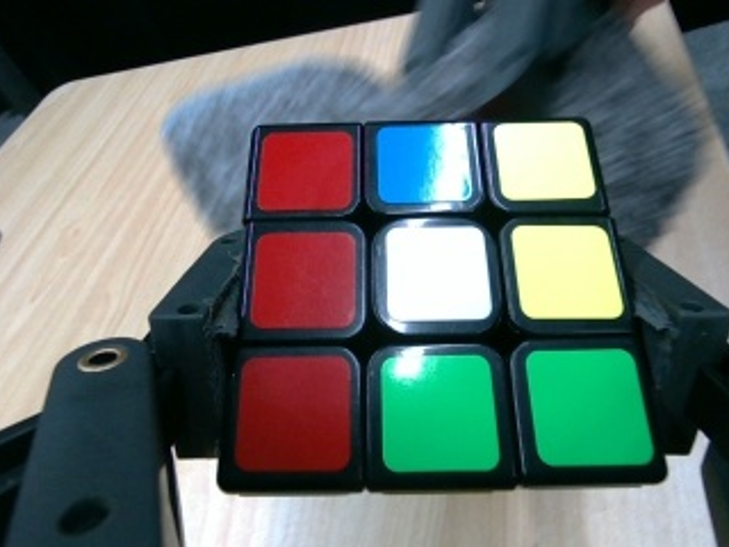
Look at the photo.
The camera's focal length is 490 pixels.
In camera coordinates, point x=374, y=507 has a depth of 190 millimetres.
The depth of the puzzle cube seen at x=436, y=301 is 80 millimetres.
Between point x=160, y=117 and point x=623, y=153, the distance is 421 millimetres.
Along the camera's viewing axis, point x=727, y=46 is 1213 millimetres out.
